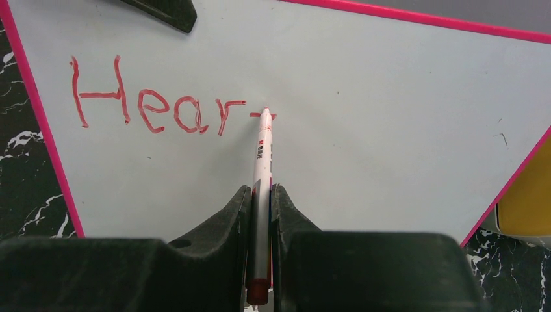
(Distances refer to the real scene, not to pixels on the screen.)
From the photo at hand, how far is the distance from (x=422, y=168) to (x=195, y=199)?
20.6 cm

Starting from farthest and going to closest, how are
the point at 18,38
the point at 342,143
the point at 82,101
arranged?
the point at 342,143, the point at 82,101, the point at 18,38

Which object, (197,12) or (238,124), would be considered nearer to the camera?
(197,12)

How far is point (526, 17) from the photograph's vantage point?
42.5 centimetres

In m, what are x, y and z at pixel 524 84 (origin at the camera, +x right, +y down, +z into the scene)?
(0.200, -0.060, 0.224)

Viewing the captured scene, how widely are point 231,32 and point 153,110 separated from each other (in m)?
0.08

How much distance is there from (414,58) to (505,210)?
264mm

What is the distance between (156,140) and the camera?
20.9 cm

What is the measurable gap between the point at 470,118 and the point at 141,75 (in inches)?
10.18

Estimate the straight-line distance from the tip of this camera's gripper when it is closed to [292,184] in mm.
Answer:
102

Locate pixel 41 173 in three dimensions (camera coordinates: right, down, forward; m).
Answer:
(-0.288, 0.017, 0.342)

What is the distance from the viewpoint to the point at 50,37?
0.533 ft

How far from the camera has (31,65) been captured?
16.9cm

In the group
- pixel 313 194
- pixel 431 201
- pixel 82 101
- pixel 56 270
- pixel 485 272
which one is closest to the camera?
pixel 56 270

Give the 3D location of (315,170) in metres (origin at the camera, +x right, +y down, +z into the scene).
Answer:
(0.034, 0.010, 0.244)

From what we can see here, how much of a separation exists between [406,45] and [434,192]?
156 millimetres

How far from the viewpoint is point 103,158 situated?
0.691 ft

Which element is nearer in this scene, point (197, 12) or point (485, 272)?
point (197, 12)

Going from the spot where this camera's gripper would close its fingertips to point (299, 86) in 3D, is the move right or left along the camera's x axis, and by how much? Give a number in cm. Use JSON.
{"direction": "right", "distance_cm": 2.4}

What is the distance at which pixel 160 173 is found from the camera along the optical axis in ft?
0.74

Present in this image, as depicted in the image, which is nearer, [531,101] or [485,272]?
[531,101]

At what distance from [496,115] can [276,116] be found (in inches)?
7.47

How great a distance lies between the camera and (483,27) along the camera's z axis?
195 mm

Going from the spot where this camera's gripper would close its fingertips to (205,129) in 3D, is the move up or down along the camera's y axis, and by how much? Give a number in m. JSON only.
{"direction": "up", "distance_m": 0.040}

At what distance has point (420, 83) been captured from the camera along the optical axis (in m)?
0.21

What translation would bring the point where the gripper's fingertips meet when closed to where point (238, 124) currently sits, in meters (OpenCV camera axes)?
(-0.021, -0.043, 0.062)

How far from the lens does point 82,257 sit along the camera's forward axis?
0.106 ft
